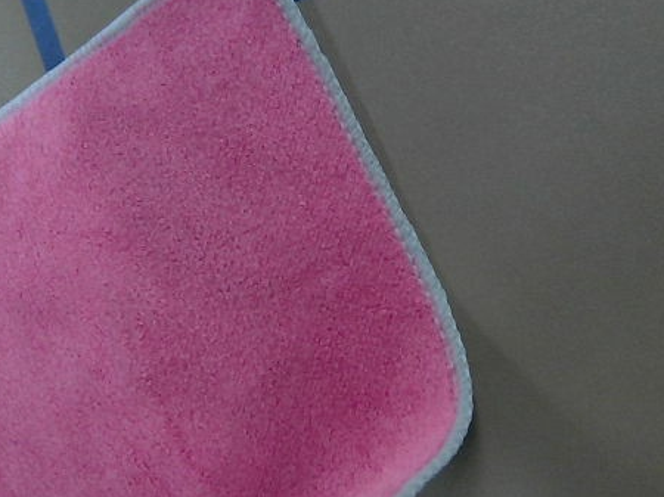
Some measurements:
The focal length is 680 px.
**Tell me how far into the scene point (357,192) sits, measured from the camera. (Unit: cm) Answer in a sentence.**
Looking through the camera, point (357,192) is about 21.4 cm away.

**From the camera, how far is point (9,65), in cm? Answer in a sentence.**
Point (9,65) has a depth from the camera of 26.1 cm.

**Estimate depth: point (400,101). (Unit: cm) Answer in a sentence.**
From the lens, point (400,101) is about 20.9 cm away.

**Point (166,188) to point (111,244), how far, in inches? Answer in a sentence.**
Point (166,188) and point (111,244) sit about 1.2 in from each other.

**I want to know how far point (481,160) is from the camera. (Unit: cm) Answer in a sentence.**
The distance between the lens and point (481,160) is 20.2 cm.

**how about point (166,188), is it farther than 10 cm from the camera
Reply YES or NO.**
YES

